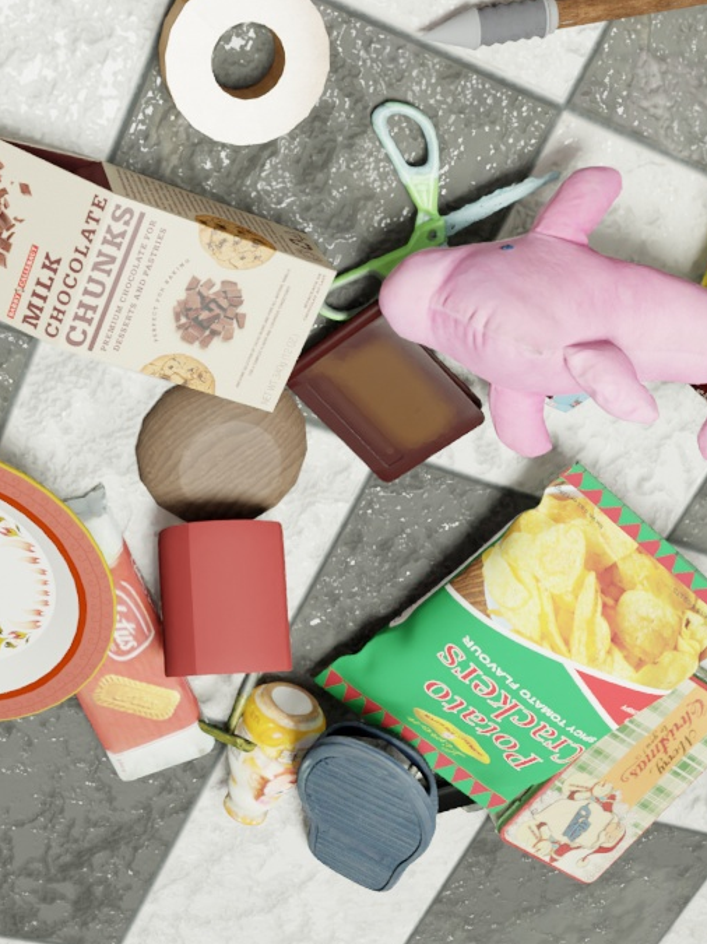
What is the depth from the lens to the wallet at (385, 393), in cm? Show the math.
Edges: (330, 331), (449, 445)
Real size across the view ~ 10.8 cm
Size in the image = sqrt((449 - 330)**2 + (445 - 331)**2) = 165 px
Focal length ~ 1280 px
Depth = focal length * real size / size in the image = 1280 * 10.8 / 165 = 83.8 cm
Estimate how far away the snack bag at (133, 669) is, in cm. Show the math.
Edges: (70, 498), (184, 763)
Real size across the view ~ 20.1 cm
Size in the image = sqrt((184 - 70)**2 + (763 - 498)**2) = 288 px
Depth = focal length * real size / size in the image = 1280 * 20.1 / 288 = 89.3 cm
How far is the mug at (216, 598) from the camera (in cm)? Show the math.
Edges: (224, 519), (224, 674)
Real size across the view ~ 10.3 cm
Size in the image = 674 - 519 = 155 px
Depth = focal length * real size / size in the image = 1280 * 10.3 / 155 = 85.1 cm
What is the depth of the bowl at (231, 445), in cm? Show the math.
Edges: (134, 451), (307, 451)
Real size across the view ~ 11.3 cm
Size in the image = 307 - 134 = 173 px
Depth = focal length * real size / size in the image = 1280 * 11.3 / 173 = 83.6 cm
